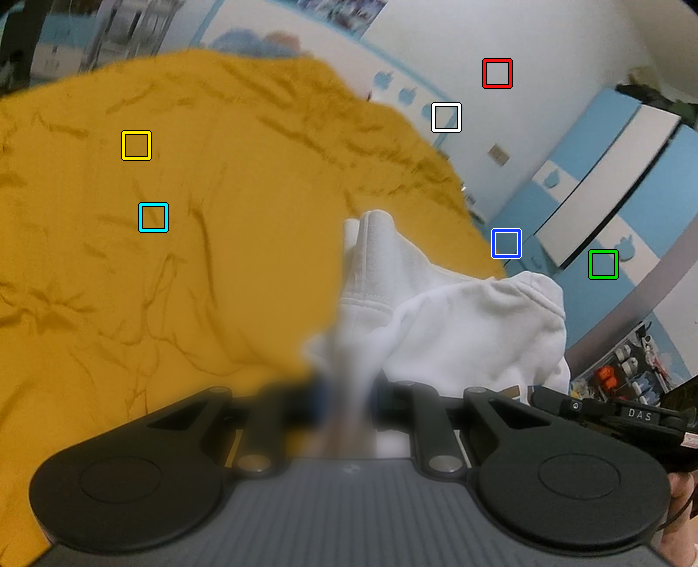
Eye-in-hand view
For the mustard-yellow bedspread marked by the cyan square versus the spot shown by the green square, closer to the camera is the mustard-yellow bedspread marked by the cyan square.
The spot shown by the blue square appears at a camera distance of 2.0 m.
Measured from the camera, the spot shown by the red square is 1.4 m away.
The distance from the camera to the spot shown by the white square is 1.6 m.
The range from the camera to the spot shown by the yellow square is 0.4 m.
